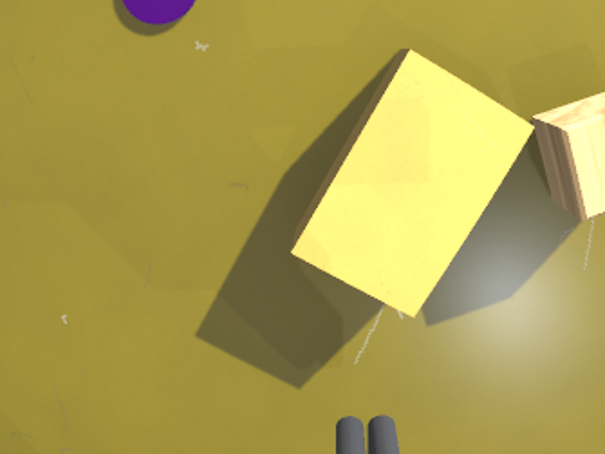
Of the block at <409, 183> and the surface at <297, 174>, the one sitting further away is the surface at <297, 174>.
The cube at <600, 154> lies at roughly 132 millimetres from the camera.
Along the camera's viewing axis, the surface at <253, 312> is 175 millimetres out.
